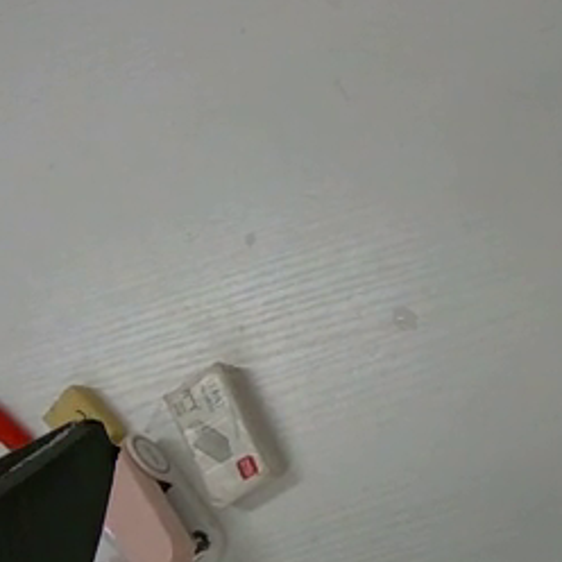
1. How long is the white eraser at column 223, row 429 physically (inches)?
2.1 inches
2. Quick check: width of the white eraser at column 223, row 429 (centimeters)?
3.2 centimeters
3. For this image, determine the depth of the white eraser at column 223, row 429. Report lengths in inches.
14.8 inches
